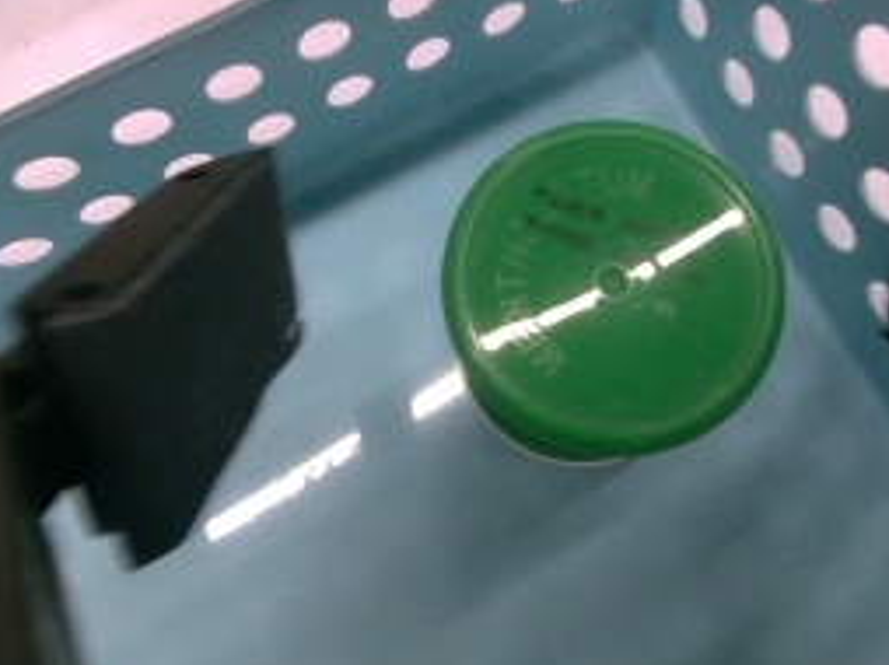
For the green-lidded jar, the width is 3.9 centimetres.
In camera coordinates, the blue perforated basket has a depth of 9.6 centimetres.
The actual distance between the blue perforated basket at <866, 8> and the green-lidded jar at <610, 253> is close to 4.6 centimetres.
